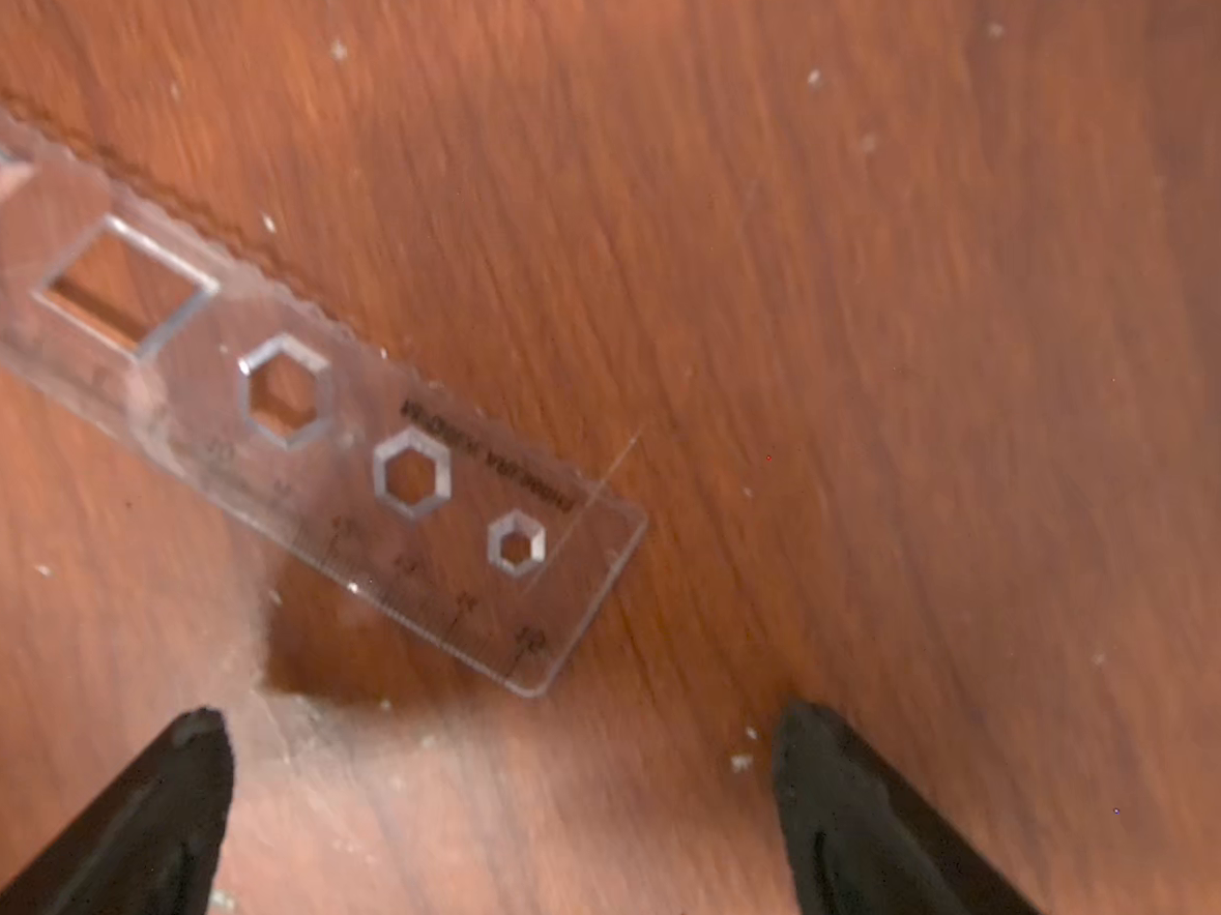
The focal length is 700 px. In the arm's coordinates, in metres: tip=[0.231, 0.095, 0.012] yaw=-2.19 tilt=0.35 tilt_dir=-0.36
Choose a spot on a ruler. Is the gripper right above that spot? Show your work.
Ruler: at (446, 520)
Where the gripper would land: (521, 730)
Gap right in the picture ~ -0.011 m
Gap up in the picture ~ 0.029 m
Picture right, in the arm's axes = (cos(yaw), sin(yaw)) = (cos(-2.19), sin(-2.19)) = (-0.580, -0.814)
Picture up, in the arm's axes = (-sin(yaw), cos(yaw)) = (0.814, -0.580)
Move = gap right * picture right + gap up * picture up = -0.011 * (-0.580, -0.814) + 0.029 * (0.814, -0.580) = (0.030, -0.008) m
Goal = tip + move = (0.231, 0.095) + (0.030, -0.008) = (0.261, 0.087) m
Distance to move = sqrt(0.030**2 + (-0.008)**2) = 0.031 m
Lined up (within 0.02 m)? 0.031 >= 0.02, so no
